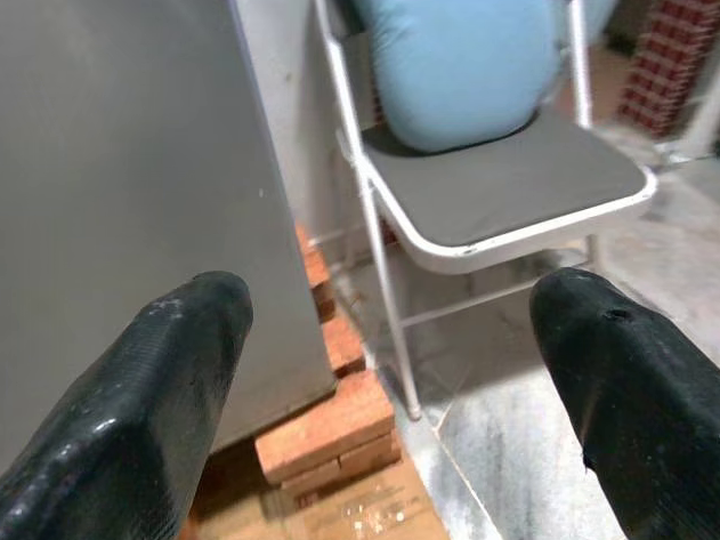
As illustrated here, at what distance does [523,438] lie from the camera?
2.680ft

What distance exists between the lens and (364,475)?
802 millimetres

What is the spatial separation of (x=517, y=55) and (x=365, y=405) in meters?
0.579

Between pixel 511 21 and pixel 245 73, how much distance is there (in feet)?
1.578

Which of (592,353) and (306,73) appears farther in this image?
(306,73)

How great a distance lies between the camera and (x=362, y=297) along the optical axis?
1065 millimetres

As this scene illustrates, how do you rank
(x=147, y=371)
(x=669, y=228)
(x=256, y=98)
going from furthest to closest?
(x=669, y=228) > (x=256, y=98) > (x=147, y=371)

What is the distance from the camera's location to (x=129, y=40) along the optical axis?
0.329 metres

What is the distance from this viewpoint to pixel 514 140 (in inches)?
30.15

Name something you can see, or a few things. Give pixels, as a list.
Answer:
- white-painted metal chair [496, 185]

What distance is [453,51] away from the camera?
67.4cm

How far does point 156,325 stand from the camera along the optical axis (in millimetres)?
71

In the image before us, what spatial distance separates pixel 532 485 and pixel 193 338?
839 mm

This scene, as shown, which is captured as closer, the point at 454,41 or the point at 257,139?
the point at 257,139

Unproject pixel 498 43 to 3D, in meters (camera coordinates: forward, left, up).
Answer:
(0.686, -0.205, 0.336)

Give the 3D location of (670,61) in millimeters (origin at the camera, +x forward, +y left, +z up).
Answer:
(1217, -822, 554)

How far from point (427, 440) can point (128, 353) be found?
836mm

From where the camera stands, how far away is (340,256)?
113.7 centimetres
